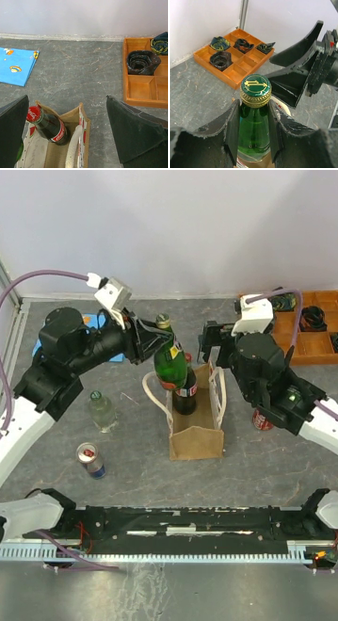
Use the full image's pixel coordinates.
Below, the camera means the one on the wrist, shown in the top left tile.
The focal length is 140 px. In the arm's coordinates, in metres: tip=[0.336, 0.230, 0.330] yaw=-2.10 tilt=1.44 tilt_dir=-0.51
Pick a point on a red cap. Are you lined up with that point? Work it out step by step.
Red cap: pixel (33, 113)
Spot straight below the gripper: (78, 125)
Gap right in the picture ~ -0.068 m
Gap up in the picture ~ 0.012 m
Picture right, in the arm's axes = (cos(yaw), sin(yaw)) = (cos(-2.10), sin(-2.10)) = (-0.505, -0.863)
Picture up, in the arm's axes = (-sin(yaw), cos(yaw)) = (0.863, -0.505)
Move = gap right * picture right + gap up * picture up = -0.068 * (-0.505, -0.863) + 0.012 * (0.863, -0.505) = (0.045, 0.053) m
New position = tip + move = (0.336, 0.230) + (0.045, 0.053) = (0.381, 0.283) m
Length of the move = sqrt(0.045**2 + 0.053**2) = 0.070 m
Lined up (within 0.02 m)? 0.070 >= 0.02, so no
